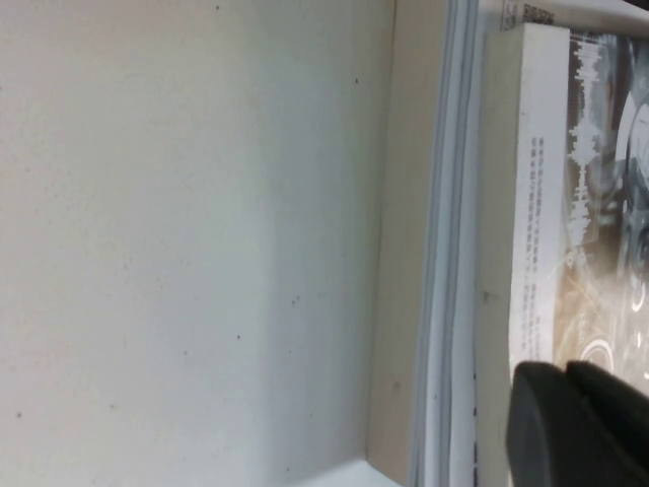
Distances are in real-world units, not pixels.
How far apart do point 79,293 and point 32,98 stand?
5.5 centimetres

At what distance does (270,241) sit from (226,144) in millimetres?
39

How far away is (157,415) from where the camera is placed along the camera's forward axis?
199 mm

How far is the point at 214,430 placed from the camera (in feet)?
0.70

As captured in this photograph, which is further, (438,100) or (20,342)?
(438,100)

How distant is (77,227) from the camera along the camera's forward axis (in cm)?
17.6

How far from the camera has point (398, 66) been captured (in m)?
0.24

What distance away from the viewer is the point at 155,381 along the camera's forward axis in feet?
0.65

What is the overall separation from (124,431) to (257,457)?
0.06m

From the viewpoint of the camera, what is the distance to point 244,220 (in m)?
0.21

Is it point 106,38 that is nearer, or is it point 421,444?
point 106,38

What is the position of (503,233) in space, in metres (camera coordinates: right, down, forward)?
(0.066, -0.006, 0.222)

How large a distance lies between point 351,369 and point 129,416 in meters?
0.10

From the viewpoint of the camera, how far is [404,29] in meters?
0.24

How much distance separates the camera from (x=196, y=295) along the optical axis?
0.668 ft

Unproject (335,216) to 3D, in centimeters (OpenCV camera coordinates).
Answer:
(0.6, -1.4, 24.2)

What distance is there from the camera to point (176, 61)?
0.631 ft

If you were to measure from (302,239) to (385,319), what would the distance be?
0.05 metres

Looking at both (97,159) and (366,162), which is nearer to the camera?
(97,159)

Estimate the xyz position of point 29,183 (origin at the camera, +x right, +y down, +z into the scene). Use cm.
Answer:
(-7.9, -1.9, 16.7)

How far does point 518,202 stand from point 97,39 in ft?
0.48
